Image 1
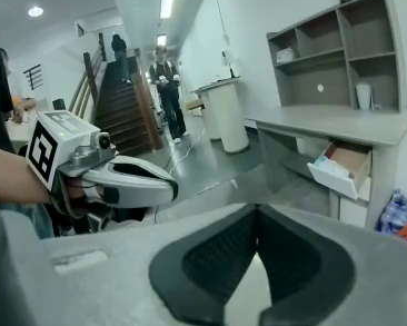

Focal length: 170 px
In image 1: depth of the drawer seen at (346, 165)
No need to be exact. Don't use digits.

Fifty-two centimetres.

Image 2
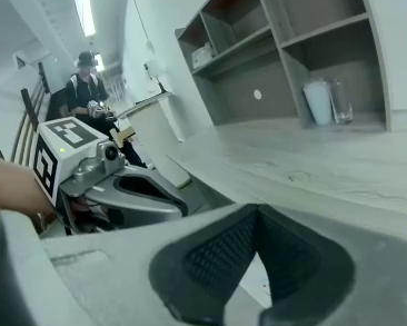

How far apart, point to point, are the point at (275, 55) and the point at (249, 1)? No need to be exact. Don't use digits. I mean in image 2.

Twenty-four centimetres.

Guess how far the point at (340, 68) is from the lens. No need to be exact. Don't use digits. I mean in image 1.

Sixty-five centimetres.

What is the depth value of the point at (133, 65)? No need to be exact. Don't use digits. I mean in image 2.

Two hundred seventy-eight centimetres.

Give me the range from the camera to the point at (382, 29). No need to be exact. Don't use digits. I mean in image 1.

Thirty-two centimetres.

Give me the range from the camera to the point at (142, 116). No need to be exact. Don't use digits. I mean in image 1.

Two hundred eighty-three centimetres.

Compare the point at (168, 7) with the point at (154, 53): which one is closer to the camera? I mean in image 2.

The point at (168, 7).

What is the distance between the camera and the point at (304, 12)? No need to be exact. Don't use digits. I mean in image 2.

Thirty-one centimetres.

